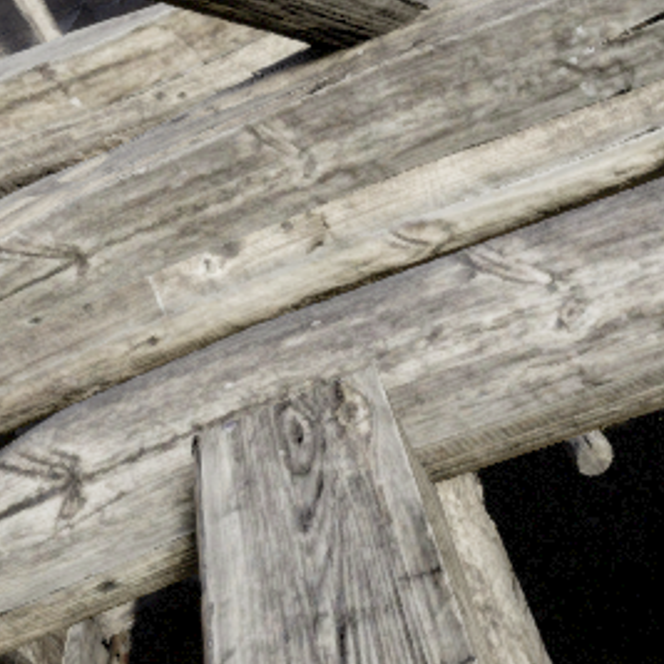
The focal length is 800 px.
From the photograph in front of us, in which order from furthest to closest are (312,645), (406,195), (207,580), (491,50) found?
1. (406,195)
2. (491,50)
3. (207,580)
4. (312,645)

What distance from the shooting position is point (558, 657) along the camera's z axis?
6.22 meters

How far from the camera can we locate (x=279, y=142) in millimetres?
2780

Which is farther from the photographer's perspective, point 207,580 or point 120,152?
point 120,152

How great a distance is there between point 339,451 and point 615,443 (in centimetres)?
644

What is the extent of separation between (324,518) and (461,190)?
182cm

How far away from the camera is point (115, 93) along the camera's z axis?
17.1 feet

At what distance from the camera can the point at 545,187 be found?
9.38 ft

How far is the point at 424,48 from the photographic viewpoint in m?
2.62

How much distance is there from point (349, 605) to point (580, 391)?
60 cm

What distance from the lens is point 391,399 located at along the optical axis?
4.94ft

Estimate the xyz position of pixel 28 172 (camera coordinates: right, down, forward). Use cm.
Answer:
(-202, -108, 543)

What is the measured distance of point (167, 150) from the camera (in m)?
2.84

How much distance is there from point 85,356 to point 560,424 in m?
2.15

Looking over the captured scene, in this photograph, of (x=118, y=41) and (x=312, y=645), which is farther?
(x=118, y=41)

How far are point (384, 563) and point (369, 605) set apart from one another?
0.22ft

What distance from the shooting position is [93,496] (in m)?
1.60

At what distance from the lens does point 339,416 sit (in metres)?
1.46

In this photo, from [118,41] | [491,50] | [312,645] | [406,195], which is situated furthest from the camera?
[118,41]

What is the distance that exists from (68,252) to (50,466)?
58.0 inches

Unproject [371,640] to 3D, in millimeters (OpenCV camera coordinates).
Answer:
(59, 427, 1136)

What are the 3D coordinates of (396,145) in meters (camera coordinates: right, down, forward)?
(0.24, -0.67, 2.82)
